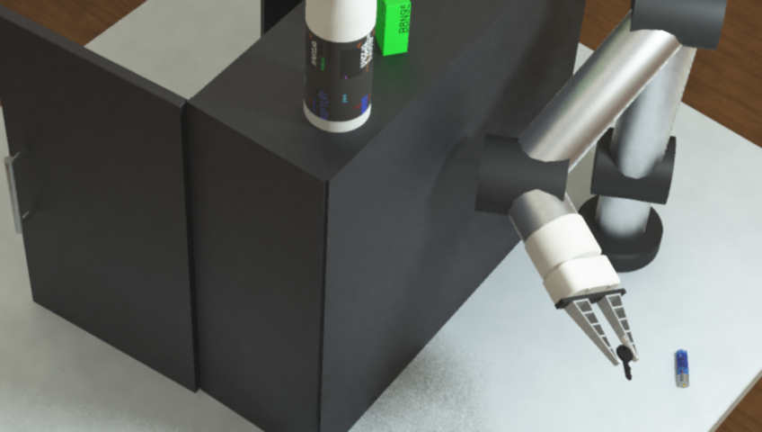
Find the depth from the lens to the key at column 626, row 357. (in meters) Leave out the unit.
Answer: 1.94
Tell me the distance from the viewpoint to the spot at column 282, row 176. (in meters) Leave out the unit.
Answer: 1.83
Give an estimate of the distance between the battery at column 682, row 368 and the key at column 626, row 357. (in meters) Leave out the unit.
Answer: 0.36
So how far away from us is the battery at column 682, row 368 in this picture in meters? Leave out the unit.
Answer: 2.28
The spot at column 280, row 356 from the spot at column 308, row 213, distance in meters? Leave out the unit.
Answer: 0.28
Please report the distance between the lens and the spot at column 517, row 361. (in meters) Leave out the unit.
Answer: 2.29
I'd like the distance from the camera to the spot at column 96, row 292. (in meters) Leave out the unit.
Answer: 2.20
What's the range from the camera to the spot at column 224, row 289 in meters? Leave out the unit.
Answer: 2.05
